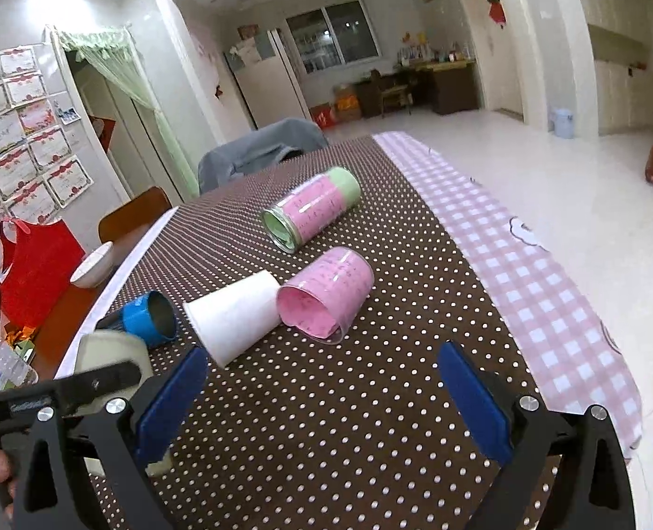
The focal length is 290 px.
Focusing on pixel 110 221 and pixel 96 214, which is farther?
pixel 96 214

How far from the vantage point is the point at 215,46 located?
8.554ft

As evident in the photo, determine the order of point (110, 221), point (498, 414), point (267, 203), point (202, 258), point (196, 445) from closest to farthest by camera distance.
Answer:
point (498, 414) < point (196, 445) < point (202, 258) < point (267, 203) < point (110, 221)

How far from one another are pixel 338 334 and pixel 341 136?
3797mm

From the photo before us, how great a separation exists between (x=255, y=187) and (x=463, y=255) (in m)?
0.53

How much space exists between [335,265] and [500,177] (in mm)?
2001

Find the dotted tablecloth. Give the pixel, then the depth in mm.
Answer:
(321, 465), 164 mm

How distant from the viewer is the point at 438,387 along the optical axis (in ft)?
0.60

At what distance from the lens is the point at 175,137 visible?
2.01 meters

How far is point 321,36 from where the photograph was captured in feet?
12.28

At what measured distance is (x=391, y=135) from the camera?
67.2 cm

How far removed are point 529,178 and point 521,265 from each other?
191.8 centimetres

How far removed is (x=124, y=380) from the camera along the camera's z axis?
147mm

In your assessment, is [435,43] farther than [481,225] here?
Yes

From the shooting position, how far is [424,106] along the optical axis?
390.7cm

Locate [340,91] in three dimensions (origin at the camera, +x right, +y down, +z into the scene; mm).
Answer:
(254, -2942, 4266)

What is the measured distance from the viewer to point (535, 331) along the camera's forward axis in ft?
0.60

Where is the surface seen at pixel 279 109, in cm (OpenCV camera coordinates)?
(-61.5, -207.1, 343.6)
